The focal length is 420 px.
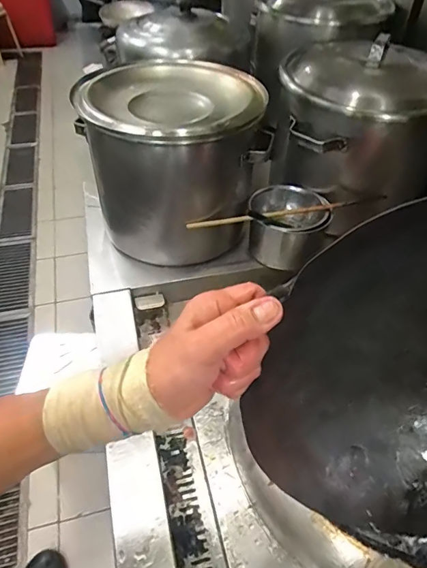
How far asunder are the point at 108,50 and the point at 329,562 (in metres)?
2.21

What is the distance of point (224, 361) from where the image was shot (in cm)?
30.8

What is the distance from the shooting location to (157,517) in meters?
0.60

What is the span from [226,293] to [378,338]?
0.772 ft

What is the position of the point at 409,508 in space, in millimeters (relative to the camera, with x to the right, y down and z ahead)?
(245, 281, 525)

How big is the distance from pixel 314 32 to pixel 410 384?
94.1 centimetres

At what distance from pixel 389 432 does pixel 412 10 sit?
1046 millimetres

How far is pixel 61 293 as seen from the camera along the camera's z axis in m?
1.98

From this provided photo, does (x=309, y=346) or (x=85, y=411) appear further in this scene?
(x=309, y=346)

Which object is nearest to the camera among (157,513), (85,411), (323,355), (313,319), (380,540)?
(85,411)

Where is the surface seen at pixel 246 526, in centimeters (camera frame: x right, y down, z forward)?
(5.1, 37.3, 64.5)

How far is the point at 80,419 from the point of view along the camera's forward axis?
0.34 metres

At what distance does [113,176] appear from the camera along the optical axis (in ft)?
2.72

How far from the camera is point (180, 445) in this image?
0.73m

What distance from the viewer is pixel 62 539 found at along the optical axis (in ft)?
4.16

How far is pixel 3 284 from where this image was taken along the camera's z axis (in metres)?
2.04

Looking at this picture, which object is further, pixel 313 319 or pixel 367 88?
pixel 367 88

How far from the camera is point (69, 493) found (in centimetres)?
137.2

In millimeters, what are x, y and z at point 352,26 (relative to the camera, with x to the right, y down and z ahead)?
(356, -660, 1075)

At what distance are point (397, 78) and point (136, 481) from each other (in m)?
0.93

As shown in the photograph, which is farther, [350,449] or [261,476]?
[261,476]

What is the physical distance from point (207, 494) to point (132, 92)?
2.514 feet

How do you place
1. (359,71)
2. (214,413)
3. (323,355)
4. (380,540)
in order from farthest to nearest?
(359,71)
(214,413)
(380,540)
(323,355)
